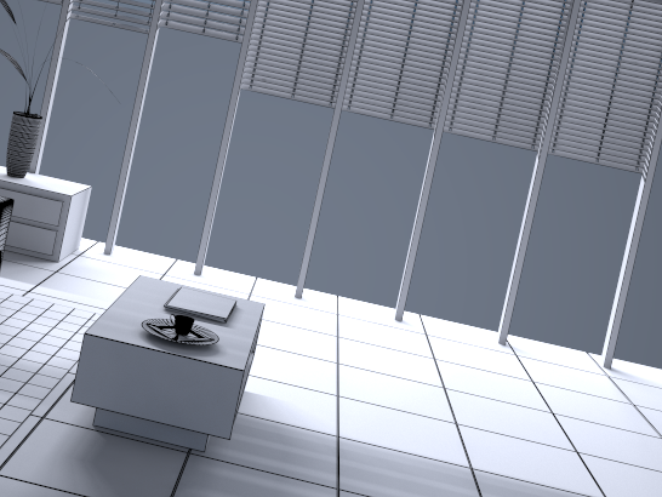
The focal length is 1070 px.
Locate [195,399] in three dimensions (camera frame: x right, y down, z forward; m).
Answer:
(-0.53, 0.58, 4.28)

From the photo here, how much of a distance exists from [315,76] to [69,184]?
1.88 meters

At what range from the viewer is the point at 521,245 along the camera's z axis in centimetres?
752

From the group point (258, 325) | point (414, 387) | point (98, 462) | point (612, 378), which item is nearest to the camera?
point (98, 462)

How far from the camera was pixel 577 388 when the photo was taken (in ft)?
22.6

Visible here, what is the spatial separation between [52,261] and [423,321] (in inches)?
103

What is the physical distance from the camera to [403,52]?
24.3ft

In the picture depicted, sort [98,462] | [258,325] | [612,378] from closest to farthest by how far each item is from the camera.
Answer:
1. [98,462]
2. [258,325]
3. [612,378]

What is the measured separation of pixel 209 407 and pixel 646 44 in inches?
181

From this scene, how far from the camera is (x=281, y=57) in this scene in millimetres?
7450

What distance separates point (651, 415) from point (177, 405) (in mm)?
3460

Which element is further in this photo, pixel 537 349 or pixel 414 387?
pixel 537 349

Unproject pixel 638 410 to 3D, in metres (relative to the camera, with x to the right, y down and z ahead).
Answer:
(1.81, 0.93, 6.73)

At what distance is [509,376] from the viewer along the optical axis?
22.3ft

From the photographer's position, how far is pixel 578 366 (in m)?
7.50

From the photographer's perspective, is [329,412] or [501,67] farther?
[501,67]

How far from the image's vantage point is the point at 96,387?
428cm

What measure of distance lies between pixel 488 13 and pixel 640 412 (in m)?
2.76

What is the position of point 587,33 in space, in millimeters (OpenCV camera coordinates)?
(1768, -1486, 7406)

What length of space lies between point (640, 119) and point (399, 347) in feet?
7.70

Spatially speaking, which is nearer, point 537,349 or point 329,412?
point 329,412

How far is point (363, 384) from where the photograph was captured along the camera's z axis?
588 cm

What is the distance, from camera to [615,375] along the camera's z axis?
750cm
